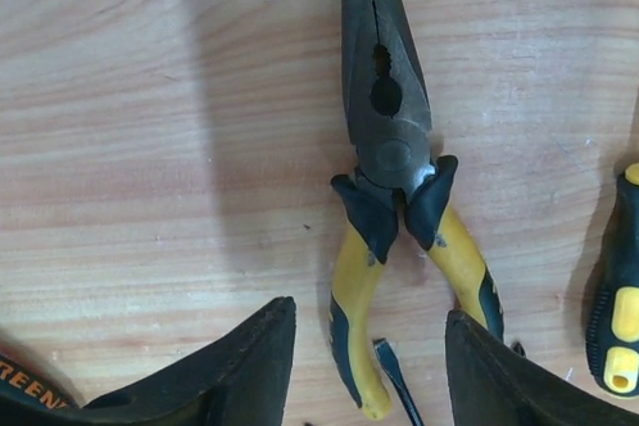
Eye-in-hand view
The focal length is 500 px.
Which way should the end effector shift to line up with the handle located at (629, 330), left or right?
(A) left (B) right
B

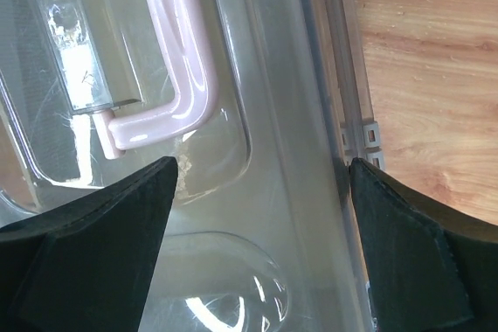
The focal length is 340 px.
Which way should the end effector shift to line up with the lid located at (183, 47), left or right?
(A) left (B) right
A

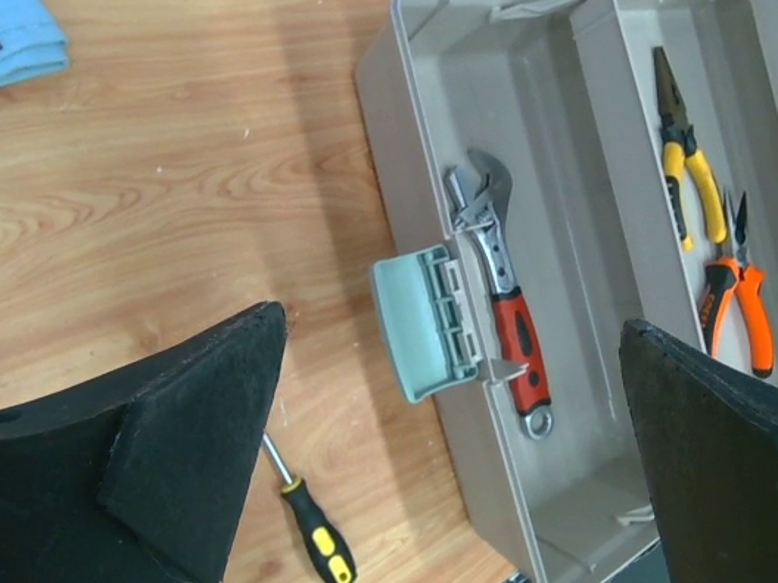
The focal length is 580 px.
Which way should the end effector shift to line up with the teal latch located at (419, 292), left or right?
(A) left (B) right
A

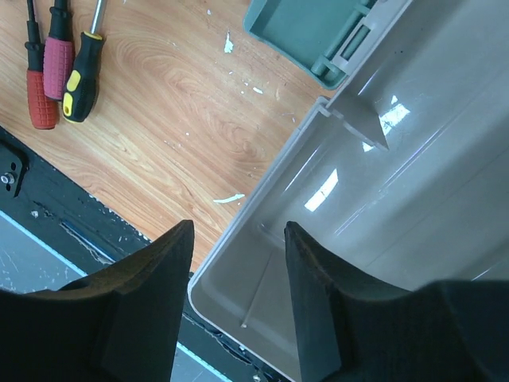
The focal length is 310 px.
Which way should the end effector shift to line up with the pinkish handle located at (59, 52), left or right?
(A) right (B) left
B

